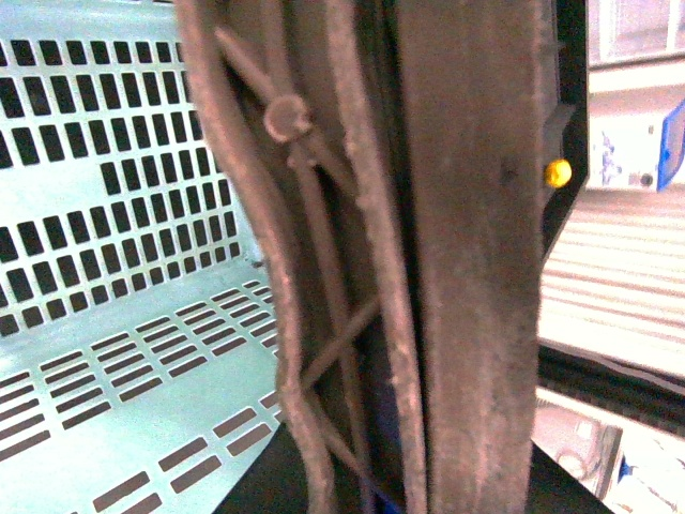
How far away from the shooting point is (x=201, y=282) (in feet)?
1.133

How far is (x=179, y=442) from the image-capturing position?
0.722 ft

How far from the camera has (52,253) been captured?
275mm

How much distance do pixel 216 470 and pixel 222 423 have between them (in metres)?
0.028

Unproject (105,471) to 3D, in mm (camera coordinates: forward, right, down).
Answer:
(207, -116, 102)

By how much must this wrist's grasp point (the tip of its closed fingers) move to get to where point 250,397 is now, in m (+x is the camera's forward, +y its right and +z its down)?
(0.146, -0.062, 0.058)

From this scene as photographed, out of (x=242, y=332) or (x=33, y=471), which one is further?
(x=242, y=332)

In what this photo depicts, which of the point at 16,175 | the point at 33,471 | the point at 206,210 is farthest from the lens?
the point at 206,210

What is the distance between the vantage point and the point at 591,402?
2.504ft

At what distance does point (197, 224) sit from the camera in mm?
336

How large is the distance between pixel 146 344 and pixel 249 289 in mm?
90

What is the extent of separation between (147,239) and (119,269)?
0.094 feet

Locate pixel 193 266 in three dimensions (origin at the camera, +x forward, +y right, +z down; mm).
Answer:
(341, -119, 3)

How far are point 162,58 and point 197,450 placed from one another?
25.0 centimetres

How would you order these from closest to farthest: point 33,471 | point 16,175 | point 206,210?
point 33,471 < point 16,175 < point 206,210

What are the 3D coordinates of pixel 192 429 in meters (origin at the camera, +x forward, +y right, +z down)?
(0.227, -0.080, 0.090)

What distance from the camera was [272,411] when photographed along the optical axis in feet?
0.791

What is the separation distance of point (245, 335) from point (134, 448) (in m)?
0.100

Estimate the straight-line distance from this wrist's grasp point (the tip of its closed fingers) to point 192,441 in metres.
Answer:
0.164

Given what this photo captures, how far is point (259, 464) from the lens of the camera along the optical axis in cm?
7.3

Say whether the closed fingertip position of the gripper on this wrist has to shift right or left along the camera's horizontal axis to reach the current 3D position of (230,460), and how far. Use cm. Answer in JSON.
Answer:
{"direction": "left", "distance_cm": 6.5}

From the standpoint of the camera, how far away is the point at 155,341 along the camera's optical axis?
0.959 feet

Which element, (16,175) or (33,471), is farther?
(16,175)

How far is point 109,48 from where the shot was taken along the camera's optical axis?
0.876 ft

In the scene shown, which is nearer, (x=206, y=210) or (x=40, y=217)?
(x=40, y=217)

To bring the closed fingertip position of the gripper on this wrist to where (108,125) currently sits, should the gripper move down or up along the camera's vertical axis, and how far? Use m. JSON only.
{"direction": "up", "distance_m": 0.111}

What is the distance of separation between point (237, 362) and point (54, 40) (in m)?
0.221
